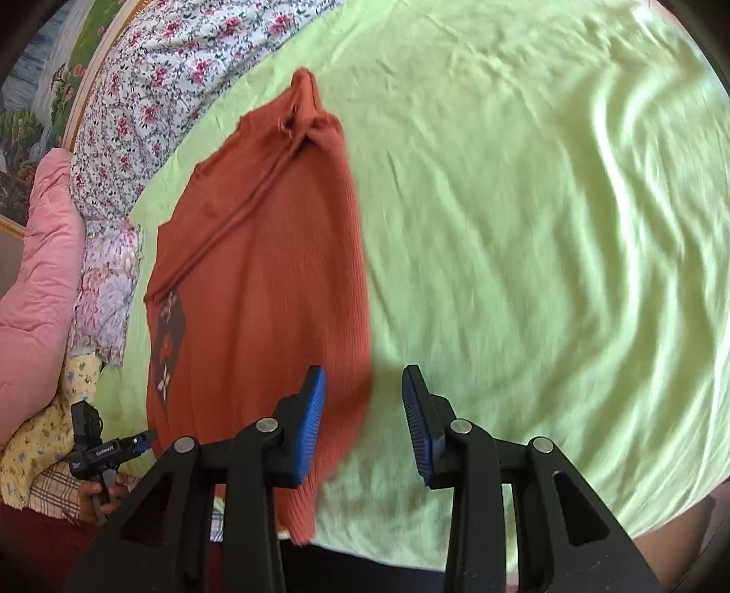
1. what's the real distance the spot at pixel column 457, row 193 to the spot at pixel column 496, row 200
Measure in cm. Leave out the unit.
2.3
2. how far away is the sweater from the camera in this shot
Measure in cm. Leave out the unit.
21.7
